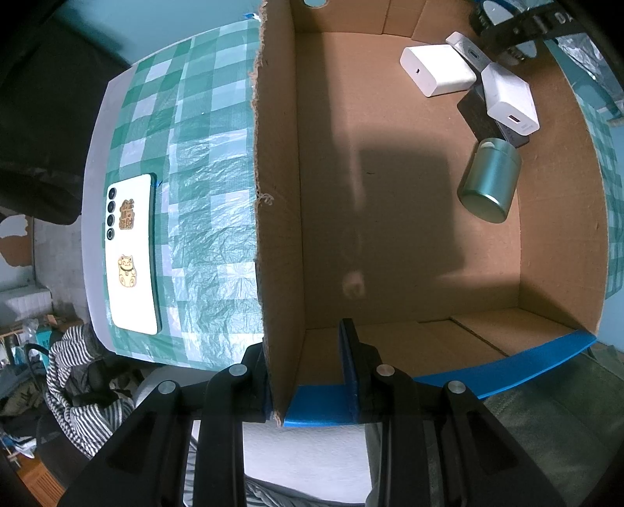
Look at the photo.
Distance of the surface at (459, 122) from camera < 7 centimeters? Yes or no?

No.

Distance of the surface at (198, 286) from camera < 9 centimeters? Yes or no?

No.

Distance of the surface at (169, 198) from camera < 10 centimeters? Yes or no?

No.

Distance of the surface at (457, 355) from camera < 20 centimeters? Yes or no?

Yes.

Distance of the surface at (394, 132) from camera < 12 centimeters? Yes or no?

No.

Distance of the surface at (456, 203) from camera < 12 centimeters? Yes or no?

No.

